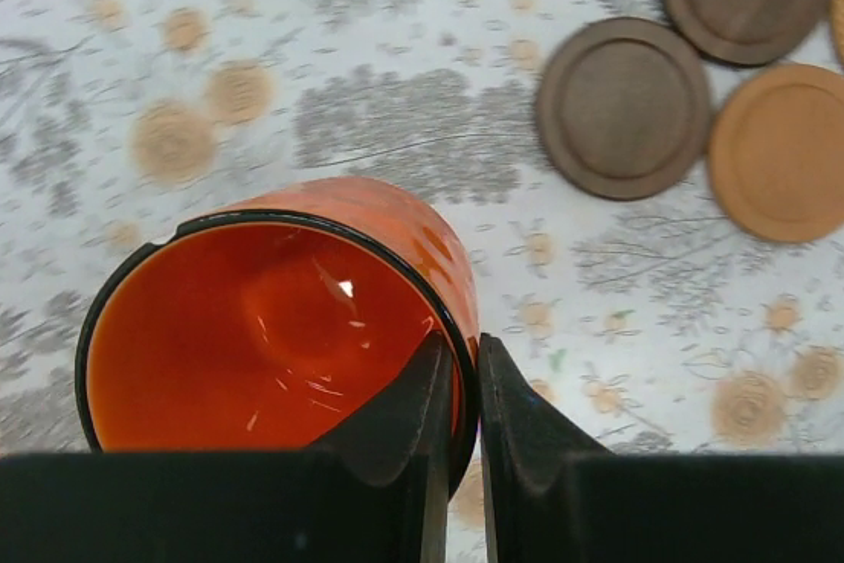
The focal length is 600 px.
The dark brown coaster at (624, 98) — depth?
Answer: It's 29.6 centimeters away.
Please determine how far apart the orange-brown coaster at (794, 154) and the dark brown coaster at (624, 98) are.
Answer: Close to 9.2 centimeters.
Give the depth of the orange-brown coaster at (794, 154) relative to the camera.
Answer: Maybe 30.3 centimeters.
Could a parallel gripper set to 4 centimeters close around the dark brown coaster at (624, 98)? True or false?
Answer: False.
